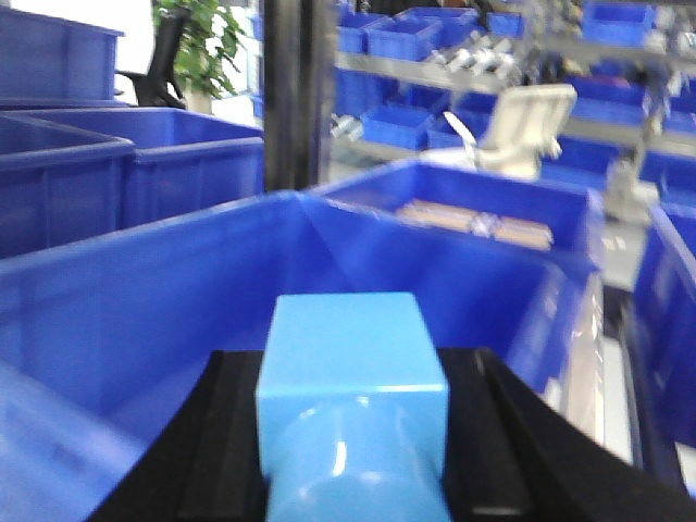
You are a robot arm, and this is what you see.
**Question:** how far away is the surface at (70, 435) from the camera in this shot
Measure in cm. Answer in JSON.
**Answer:** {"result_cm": 23.4}

**Question:** From the camera, how far is the surface at (288, 402) (cm)? Answer in JSON.
**Answer:** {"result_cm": 8.9}

**Question:** distance camera the surface at (534, 106)
Measure in cm. Answer in JSON.
**Answer:** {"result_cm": 202.0}

**Question:** Answer this for the image: the surface at (591, 469) closer to the camera than the surface at (38, 342)? Answer in JSON.
**Answer:** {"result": true}

